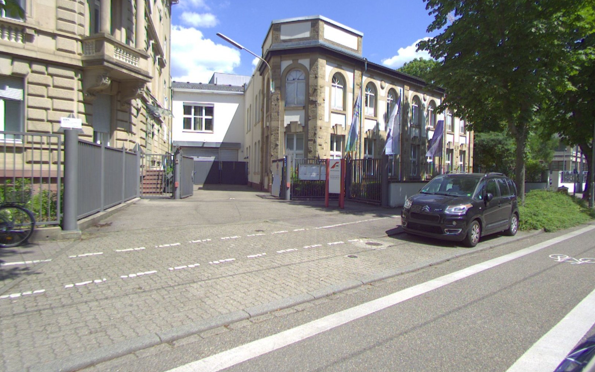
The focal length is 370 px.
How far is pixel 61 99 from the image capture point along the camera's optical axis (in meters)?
11.8

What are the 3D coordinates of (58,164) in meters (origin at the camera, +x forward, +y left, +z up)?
(6.96, 4.66, 0.41)

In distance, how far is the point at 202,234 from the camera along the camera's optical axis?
7898 mm

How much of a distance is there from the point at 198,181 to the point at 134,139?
16.5 meters

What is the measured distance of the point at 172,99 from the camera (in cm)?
3428

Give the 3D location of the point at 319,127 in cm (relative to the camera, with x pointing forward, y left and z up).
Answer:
(2011, -119, 309)

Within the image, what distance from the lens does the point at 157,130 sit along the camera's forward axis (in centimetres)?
2574

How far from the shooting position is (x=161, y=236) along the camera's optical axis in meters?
7.52

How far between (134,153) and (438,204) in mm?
11266

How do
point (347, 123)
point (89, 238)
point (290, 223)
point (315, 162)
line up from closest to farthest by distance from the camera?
point (89, 238) → point (290, 223) → point (315, 162) → point (347, 123)

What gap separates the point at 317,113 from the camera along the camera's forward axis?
20.0 metres

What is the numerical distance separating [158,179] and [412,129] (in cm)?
1788

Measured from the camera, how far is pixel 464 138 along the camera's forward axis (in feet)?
107

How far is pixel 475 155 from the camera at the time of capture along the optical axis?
1523 inches

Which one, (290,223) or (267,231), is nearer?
(267,231)

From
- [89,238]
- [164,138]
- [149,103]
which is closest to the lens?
[89,238]

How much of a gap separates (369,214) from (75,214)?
333 inches

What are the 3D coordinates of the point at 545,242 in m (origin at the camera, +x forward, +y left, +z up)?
(9.13, -5.98, -1.31)

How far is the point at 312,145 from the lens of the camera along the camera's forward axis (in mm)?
20094

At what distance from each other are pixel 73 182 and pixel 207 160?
82.7 feet

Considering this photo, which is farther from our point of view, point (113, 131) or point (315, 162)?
point (315, 162)

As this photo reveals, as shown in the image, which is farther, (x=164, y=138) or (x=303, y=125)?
(x=164, y=138)

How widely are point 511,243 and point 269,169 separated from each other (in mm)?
14113
